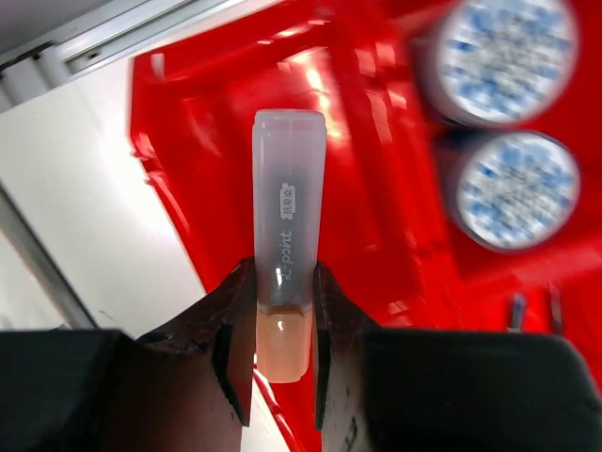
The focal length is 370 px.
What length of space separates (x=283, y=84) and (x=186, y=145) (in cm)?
7.4

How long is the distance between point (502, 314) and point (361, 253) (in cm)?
12.8

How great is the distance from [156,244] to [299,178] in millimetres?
176

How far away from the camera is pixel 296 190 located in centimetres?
12.9

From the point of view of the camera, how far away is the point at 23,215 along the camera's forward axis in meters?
0.257

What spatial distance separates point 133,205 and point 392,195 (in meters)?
0.177

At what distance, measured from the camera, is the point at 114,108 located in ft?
0.779

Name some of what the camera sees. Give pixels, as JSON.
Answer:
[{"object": "flat red plastic divided tray", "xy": [377, 217]}]

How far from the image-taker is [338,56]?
0.680ft

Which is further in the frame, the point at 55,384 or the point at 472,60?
the point at 472,60

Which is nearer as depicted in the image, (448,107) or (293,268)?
(293,268)

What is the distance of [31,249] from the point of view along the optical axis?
26.2 centimetres

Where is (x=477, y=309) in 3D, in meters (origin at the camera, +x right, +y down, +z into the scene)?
(0.097, 0.044, 0.201)

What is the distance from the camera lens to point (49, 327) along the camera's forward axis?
0.893 feet

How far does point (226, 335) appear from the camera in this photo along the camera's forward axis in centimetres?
8.1

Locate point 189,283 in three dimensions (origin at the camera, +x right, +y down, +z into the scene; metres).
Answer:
(-0.084, 0.041, 0.277)

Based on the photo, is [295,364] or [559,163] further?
[559,163]

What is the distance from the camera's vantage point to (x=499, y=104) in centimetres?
17.5
